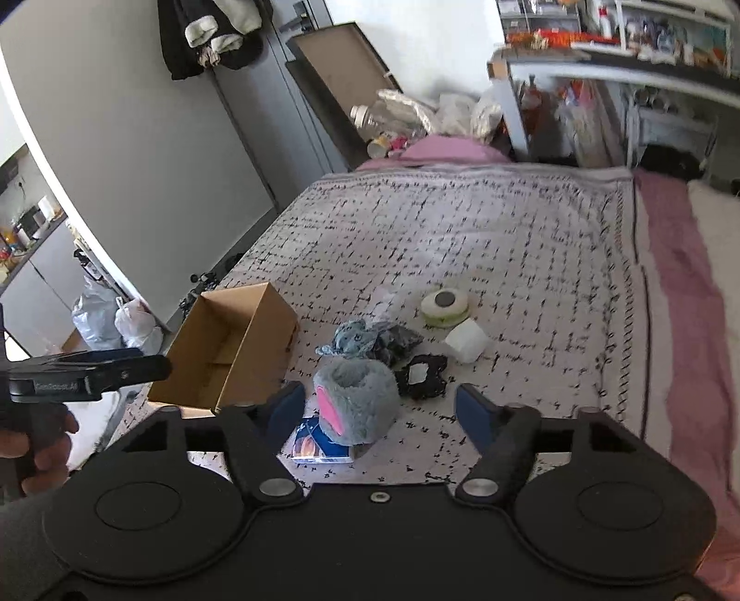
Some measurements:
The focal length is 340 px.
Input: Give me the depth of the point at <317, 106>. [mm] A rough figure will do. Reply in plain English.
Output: The point at <317, 106> has a depth from the camera of 874mm.
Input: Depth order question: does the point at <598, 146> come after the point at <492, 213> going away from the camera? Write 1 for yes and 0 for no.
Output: 1
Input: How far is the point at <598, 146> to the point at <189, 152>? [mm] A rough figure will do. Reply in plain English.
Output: Straight-line distance, the point at <598, 146> to the point at <189, 152>: 1694mm.
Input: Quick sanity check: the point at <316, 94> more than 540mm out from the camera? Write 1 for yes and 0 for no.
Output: 1
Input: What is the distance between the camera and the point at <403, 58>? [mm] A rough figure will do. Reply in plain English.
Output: The scene depth at the point at <403, 58> is 1002mm.
